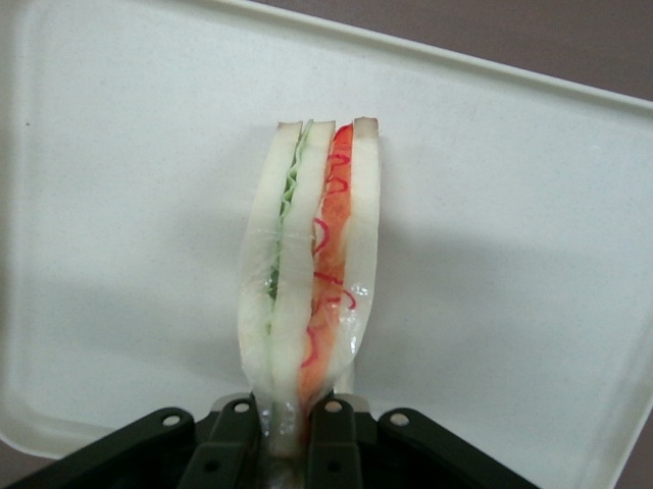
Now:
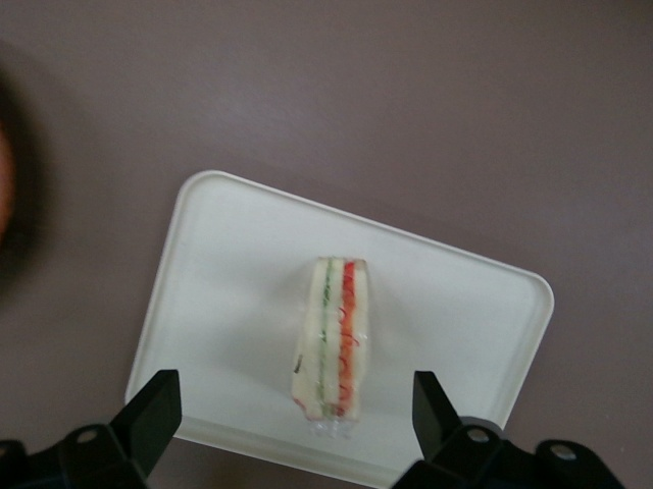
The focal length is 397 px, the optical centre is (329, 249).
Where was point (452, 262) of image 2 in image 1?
[542, 113]
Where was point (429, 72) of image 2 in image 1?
out of view
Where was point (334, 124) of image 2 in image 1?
out of view
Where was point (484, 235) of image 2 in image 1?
[608, 50]
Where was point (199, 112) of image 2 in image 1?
out of view
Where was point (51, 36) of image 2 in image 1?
out of view
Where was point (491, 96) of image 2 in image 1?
out of view
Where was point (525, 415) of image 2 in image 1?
out of view
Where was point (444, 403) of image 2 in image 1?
on the gripper
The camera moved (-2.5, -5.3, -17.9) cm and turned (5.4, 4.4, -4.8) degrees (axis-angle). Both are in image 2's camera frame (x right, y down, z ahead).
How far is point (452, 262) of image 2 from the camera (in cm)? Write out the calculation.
In image 1: (542, 113)
Lens distortion: small
Without the rotation = (542, 113) rotated by (-5.4, -4.4, 4.8) degrees = (508, 174)
Shift in y = 174 - 262 = -88 px
Pixels from centre = 174 - 249 = -75 px
Depth = (focal length * move down - pixels from centre * move ahead) / shift = (397 * (-5.3) - (-75) * (-17.9)) / (-88) = (-2104.1 - 1342.5) / (-88) = -3446.6 / (-88) = 39.2 cm
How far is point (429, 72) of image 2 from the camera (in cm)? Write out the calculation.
In image 1: out of view, so can't triangulate
Depth: about 36.2 cm
